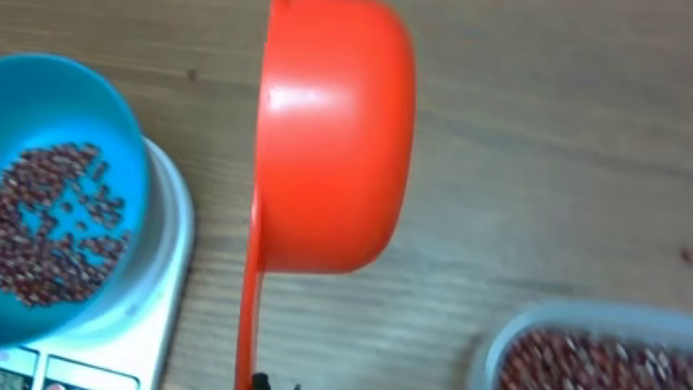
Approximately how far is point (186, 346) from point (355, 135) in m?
0.295

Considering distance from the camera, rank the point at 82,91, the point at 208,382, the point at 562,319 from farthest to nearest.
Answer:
the point at 208,382
the point at 82,91
the point at 562,319

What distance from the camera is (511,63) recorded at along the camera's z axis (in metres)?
0.396

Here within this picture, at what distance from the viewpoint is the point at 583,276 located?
353 millimetres

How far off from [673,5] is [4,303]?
47.0cm

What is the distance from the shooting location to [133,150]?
32.9 centimetres

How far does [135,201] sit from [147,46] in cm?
14.6

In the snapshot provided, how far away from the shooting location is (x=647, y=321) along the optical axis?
273 millimetres

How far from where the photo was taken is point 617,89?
15.23 inches

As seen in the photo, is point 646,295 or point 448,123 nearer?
point 646,295

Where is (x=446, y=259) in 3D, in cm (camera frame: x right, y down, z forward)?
(6.2, 4.1, 35.8)

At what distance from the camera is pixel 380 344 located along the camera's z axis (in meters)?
0.345

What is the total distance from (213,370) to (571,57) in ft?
1.022

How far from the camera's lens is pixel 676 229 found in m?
0.359

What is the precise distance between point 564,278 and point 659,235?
6.1cm

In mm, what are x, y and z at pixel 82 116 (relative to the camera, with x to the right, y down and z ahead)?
(-167, -50, 334)

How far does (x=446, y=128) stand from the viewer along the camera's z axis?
0.385 m

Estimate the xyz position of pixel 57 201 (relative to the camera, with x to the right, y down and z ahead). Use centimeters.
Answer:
(-18.8, 0.4, 33.6)

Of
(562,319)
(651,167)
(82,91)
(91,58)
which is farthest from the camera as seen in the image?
(91,58)

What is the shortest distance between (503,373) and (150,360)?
0.204m

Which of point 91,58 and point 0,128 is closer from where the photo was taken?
point 0,128

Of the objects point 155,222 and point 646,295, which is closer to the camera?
point 155,222

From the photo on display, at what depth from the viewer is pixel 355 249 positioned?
10.4cm
